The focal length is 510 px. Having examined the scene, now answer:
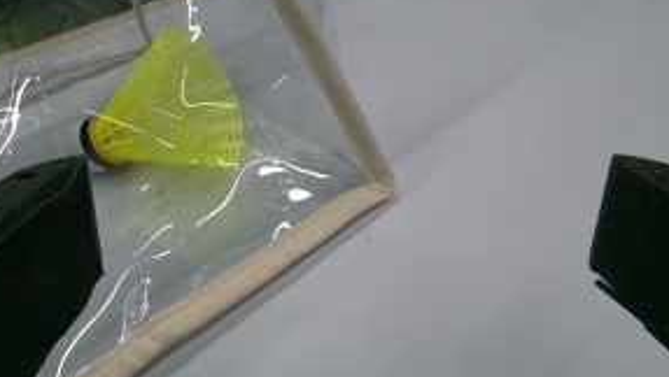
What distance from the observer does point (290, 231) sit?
0.605ft

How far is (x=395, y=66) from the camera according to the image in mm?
301

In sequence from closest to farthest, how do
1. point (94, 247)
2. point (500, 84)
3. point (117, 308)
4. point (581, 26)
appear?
point (94, 247)
point (117, 308)
point (500, 84)
point (581, 26)

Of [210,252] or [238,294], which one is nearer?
[238,294]

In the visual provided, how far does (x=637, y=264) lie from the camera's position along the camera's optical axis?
3.36 inches

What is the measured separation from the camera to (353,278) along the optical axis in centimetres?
17.7

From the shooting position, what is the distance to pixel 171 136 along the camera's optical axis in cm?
22.4

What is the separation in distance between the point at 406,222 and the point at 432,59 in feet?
0.472

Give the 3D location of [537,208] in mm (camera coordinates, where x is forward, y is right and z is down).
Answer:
(196, 77, 7)

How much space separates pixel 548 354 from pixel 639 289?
0.237 ft

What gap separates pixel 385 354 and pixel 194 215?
0.331 feet

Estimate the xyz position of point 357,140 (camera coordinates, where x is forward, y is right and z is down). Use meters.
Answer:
(0.200, 0.009, -0.019)

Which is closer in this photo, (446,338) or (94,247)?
(94,247)

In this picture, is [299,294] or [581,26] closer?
[299,294]

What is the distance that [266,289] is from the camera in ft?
0.578

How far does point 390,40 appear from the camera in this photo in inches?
12.97

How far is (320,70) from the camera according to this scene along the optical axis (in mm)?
190

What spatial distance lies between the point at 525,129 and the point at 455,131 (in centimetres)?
3.1

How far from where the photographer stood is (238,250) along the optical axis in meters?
0.191

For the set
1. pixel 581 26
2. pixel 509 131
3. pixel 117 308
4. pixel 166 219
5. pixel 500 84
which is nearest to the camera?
pixel 117 308

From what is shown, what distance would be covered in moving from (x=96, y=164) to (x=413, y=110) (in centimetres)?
15.8

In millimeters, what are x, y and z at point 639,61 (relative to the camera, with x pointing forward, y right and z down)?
(277, 164, -69)

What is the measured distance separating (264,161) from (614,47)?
21.2 centimetres
